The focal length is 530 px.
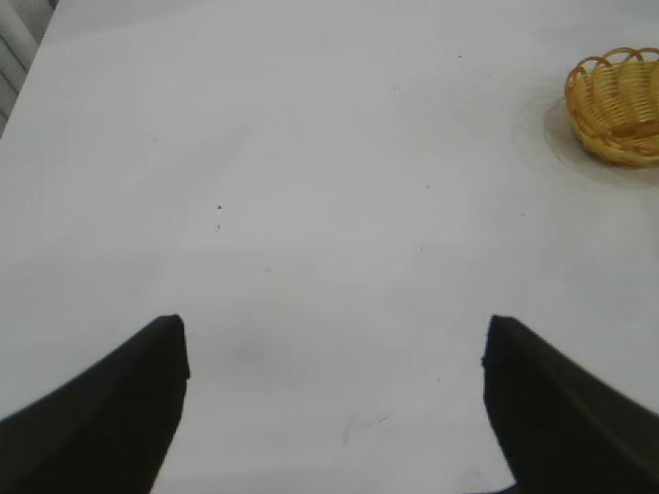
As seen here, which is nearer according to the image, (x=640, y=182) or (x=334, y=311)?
(x=334, y=311)

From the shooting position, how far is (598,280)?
1.271 feet

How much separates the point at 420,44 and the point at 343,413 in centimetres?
38.5

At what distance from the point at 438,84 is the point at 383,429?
330 mm

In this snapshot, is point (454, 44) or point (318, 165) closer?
point (318, 165)

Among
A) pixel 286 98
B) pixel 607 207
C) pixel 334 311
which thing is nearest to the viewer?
pixel 334 311

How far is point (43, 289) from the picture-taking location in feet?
1.267

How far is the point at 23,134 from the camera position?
478 mm

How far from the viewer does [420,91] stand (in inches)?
20.03

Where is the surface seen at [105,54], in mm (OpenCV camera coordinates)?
(-234, -183, 545)

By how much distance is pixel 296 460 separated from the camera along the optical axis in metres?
0.319

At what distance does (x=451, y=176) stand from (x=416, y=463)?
0.231 meters

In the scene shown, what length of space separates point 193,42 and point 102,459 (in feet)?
1.774

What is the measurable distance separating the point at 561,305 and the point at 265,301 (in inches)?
8.24

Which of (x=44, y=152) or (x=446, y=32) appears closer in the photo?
(x=44, y=152)

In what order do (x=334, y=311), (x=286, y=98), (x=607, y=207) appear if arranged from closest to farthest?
(x=334, y=311) → (x=607, y=207) → (x=286, y=98)

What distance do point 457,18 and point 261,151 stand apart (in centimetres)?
27.8

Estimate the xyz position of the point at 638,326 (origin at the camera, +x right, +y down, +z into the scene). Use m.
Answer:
(0.206, 0.064, 0.366)

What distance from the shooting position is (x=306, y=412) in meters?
0.335

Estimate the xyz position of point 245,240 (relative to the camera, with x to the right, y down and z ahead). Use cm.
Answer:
(-7.0, 0.5, 41.1)

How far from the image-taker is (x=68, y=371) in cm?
35.1

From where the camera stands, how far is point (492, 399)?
4.65 inches

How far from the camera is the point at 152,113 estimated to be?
1.615 ft
